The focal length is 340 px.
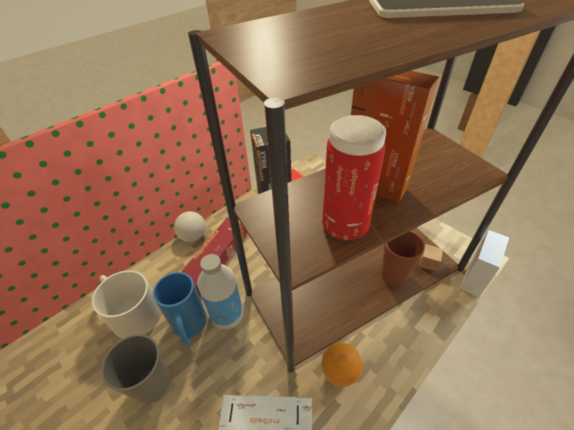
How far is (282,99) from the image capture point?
0.766 ft

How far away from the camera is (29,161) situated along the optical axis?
79.4 cm

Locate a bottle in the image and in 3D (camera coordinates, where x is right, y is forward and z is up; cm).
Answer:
(219, 292), at (-10.6, 54.3, -12.3)

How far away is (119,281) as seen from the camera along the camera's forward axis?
2.068 ft

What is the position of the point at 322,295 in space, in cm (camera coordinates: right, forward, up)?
(6.8, 65.7, -15.4)

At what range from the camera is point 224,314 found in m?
0.586

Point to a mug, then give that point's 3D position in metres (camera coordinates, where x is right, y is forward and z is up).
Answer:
(185, 309), at (-0.164, 0.556, -0.154)

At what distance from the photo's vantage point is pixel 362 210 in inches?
15.95

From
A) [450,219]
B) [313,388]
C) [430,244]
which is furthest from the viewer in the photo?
[450,219]

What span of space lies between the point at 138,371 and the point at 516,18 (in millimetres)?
680

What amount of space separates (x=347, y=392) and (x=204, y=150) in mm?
863

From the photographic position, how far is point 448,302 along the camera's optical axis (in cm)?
64.6

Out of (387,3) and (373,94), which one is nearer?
(387,3)

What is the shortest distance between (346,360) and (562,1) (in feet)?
1.691

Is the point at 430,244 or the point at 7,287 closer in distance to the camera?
the point at 430,244

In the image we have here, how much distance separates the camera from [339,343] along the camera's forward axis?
54.9 centimetres

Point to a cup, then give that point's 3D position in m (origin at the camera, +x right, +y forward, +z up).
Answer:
(400, 265), at (0.200, 0.605, -0.089)

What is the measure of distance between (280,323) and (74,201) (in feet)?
2.199

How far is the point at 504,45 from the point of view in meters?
1.581

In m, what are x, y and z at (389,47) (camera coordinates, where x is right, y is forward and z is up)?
(0.087, 0.291, 0.142)
